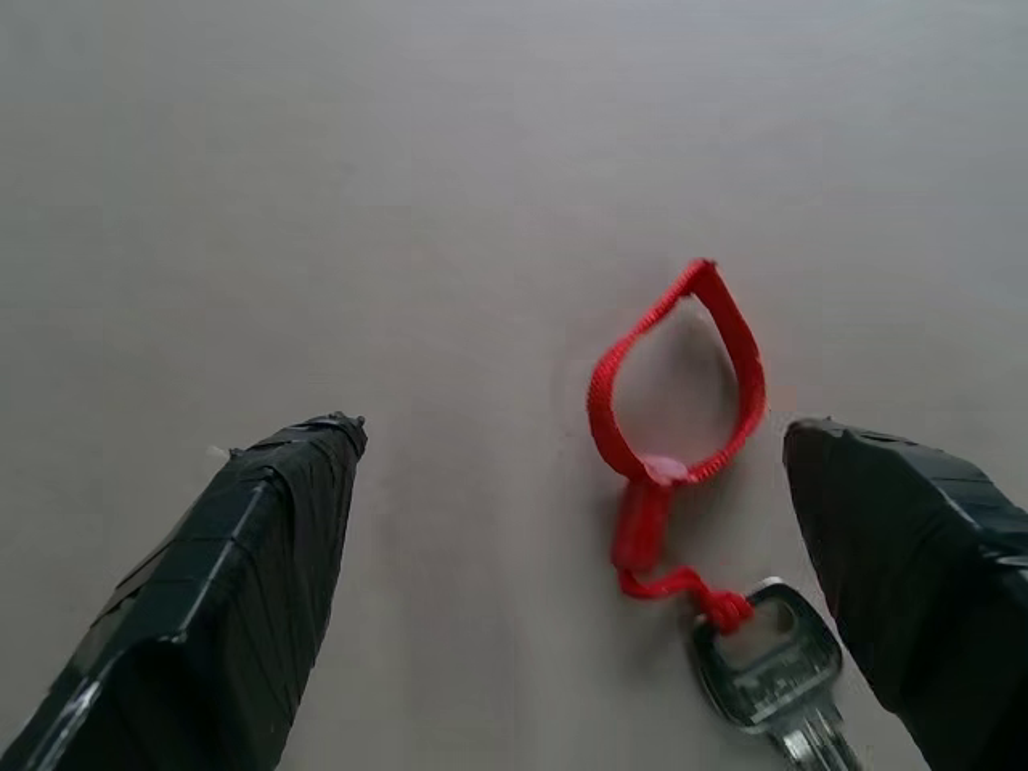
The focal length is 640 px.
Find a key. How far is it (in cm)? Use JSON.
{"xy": [768, 675], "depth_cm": 11.1}
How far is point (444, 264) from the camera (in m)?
0.149
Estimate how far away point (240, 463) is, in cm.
7.3
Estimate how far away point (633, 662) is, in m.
0.114
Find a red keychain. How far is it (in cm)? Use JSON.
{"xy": [654, 474], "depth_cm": 12.1}
